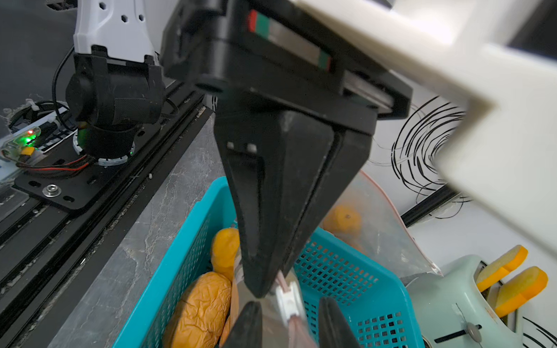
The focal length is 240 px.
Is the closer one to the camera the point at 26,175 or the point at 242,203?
the point at 242,203

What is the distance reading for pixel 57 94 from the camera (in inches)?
14.60

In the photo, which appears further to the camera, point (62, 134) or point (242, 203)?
point (62, 134)

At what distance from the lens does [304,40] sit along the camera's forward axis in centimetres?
7.1

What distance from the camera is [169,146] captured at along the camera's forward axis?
1.439ft

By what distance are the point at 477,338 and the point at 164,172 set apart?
53.3 centimetres

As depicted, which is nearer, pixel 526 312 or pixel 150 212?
pixel 150 212

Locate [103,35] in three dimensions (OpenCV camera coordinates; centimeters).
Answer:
(-17.7, -13.0, 24.8)

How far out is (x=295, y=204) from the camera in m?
0.090

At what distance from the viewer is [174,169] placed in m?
0.412

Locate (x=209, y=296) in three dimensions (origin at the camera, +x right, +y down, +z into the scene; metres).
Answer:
(-0.076, 0.125, 0.263)

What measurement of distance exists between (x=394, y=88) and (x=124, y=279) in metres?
0.326

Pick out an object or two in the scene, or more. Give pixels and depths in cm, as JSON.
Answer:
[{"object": "slider", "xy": [289, 302], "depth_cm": 8.9}]

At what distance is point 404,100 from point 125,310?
32.3cm

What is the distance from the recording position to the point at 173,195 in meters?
0.379

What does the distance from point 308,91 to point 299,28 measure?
0.66 inches

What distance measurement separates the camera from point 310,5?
0.063m

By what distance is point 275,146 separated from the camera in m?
0.080
